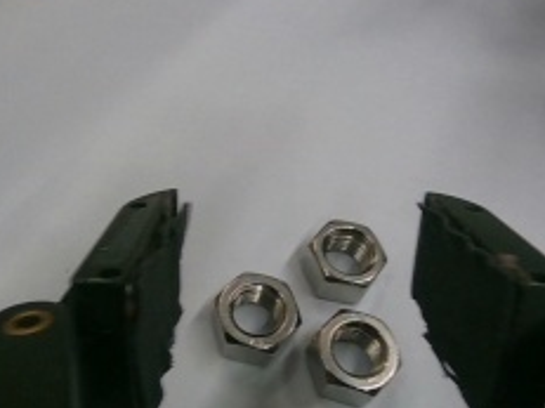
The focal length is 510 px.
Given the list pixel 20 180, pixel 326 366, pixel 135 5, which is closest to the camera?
pixel 326 366

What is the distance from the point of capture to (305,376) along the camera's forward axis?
13.5 cm

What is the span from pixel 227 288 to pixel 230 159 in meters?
0.053

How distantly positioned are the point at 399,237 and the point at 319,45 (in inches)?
3.69

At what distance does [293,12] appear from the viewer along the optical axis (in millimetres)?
226

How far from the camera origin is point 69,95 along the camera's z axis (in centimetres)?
17.8

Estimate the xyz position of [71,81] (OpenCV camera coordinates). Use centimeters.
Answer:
(-7.2, -4.4, 18.2)

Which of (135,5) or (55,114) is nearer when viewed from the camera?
(55,114)

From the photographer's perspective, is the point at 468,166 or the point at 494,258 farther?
the point at 468,166

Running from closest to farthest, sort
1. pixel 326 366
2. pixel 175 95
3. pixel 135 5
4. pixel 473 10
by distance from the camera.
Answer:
pixel 326 366
pixel 175 95
pixel 135 5
pixel 473 10

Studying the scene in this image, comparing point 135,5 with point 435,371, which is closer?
point 435,371

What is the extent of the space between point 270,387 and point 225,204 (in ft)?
0.192

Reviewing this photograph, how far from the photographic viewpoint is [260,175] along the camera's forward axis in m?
0.171

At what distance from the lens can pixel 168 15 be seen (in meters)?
0.212

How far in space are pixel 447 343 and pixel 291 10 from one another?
17.6 cm

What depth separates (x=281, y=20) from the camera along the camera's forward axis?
222mm

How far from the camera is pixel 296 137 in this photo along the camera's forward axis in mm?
183

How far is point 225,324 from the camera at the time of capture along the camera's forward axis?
0.427 feet

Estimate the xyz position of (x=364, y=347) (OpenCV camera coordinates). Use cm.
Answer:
(2.5, 3.9, 13.9)

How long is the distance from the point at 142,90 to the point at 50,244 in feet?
0.225

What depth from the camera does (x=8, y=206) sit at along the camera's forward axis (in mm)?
149

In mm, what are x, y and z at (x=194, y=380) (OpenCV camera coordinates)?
(-20, 45, 129)

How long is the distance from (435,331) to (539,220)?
10.7 cm
